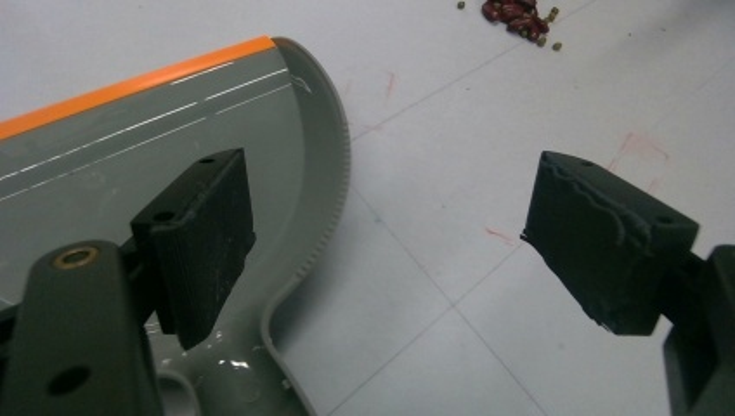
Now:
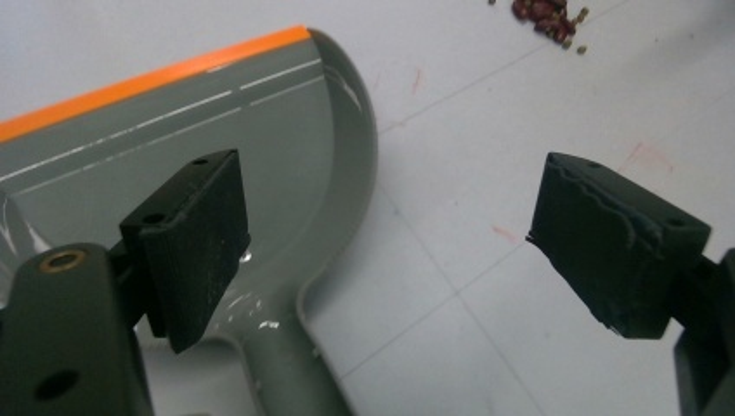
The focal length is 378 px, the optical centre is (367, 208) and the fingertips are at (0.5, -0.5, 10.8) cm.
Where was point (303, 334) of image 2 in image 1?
[272, 364]
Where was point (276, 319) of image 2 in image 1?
[239, 351]
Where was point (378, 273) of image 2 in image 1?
[362, 289]
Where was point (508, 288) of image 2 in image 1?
[510, 296]
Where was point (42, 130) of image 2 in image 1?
out of view
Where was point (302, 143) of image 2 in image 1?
[271, 152]
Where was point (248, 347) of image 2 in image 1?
[204, 387]
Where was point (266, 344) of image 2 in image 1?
[226, 380]
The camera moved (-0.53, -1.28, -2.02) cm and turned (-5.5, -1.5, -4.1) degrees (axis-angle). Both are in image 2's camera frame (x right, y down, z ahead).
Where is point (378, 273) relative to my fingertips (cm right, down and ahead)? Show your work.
Match in image 1: (362, 289)
Lens distortion: small
With the camera's turn undone = (362, 289) rotated by (5.5, 1.5, 4.1) degrees = (367, 252)
Shift in y = 252 - 273 = -21 px
Pixels from centre = 252 - 208 = 44 px
Depth = (focal length · move down - pixels from centre · move ahead) / shift = (378 · (-1.28) - 44 · (-2.02)) / (-21) = (-483.84 - (-88.88)) / (-21) = -394.96 / (-21) = 18.8 cm
Right of the camera = (x - centre x) · depth / focal length = (378 - 367) · 18.8 / 378 = 0.5 cm
Down from the camera = (y - centre y) · depth / focal length = (273 - 208) · 18.8 / 378 = 3.2 cm
From the fingertips = (right, down, depth) - fingertips = (0.5, 3.2, 18.8) - (0.5, -0.5, 10.8) = (0.0, 3.7, 8.0) cm
Would closing now pinch that exact spot? no
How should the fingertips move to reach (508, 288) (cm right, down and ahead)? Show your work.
Match in image 1: (510, 296)
Lens distortion: small
With the camera's turn undone = (510, 296) rotated by (5.5, 1.5, 4.1) degrees = (513, 269)
Shift in y = 269 - 288 = -19 px
Pixels from centre = 269 - 208 = 61 px
Depth = (focal length · move down - pixels from centre · move ahead) / shift = (378 · (-1.28) - 61 · (-2.02)) / (-19) = (-483.84 - (-123.22)) / (-19) = -360.62 / (-19) = 19.0 cm
Right of the camera = (x - centre x) · depth / focal length = (508 - 367) · 19.0 / 378 = 7.1 cm
Down from the camera = (y - centre y) · depth / focal length = (288 - 208) · 19.0 / 378 = 4.0 cm
From the fingertips = (right, down, depth) - fingertips = (7.1, 4.0, 19.0) - (0.5, -0.5, 10.8) = (6.6, 4.5, 8.2) cm
Would closing now pinch that exact spot? no
